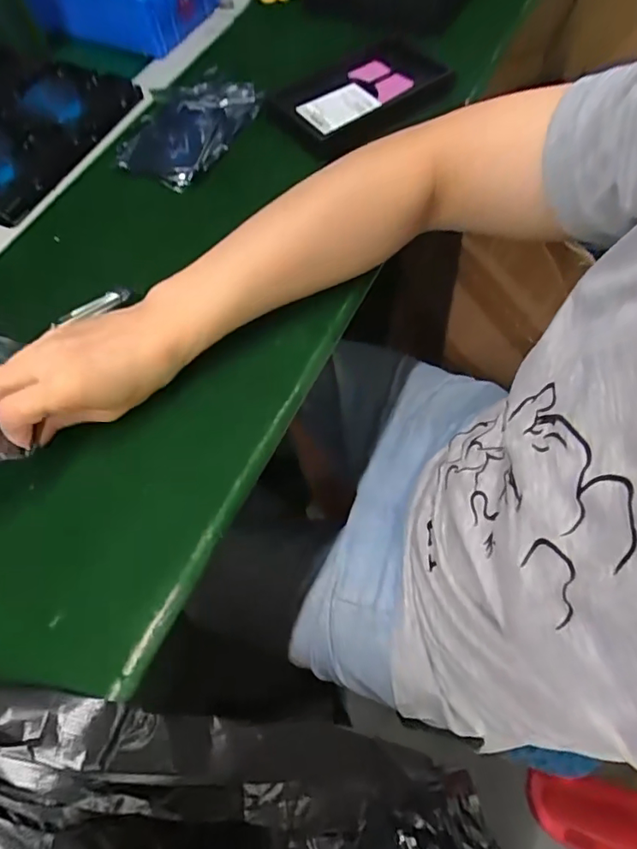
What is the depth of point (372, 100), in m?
0.49
